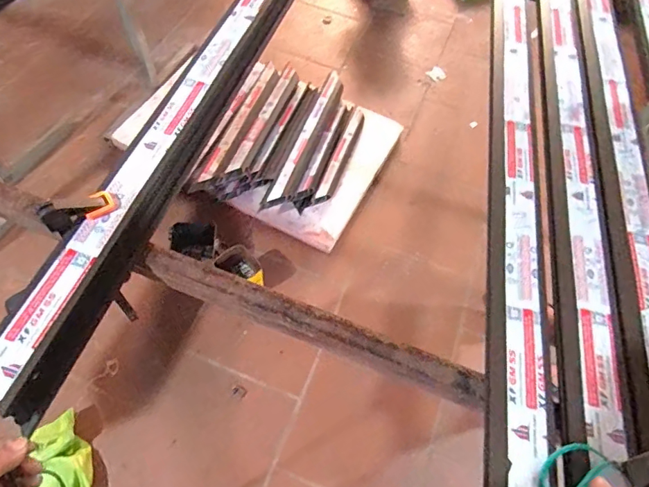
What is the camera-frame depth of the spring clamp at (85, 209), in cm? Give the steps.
Edge pixels: (45, 227), (113, 193)
Real size across the view ≈ 10.0 cm
Size in the image = √((113 − 45)² + (227 − 193)²) = 76 px
Focal length ≈ 470 px
Depth = focal length × real size ÷ size in the image = 470 × 10.0 ÷ 76 = 61.8 cm
